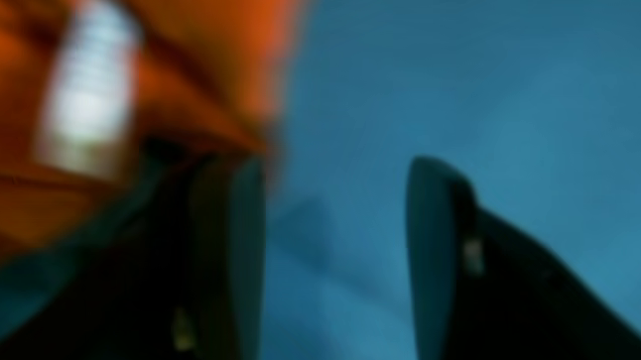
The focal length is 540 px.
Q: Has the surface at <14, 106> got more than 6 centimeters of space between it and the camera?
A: yes
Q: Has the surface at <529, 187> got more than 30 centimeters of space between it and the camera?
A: no
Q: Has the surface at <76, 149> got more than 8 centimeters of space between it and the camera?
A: yes
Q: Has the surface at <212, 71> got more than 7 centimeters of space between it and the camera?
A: yes
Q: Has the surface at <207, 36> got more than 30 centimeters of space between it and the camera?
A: no
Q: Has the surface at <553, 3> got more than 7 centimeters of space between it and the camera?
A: yes
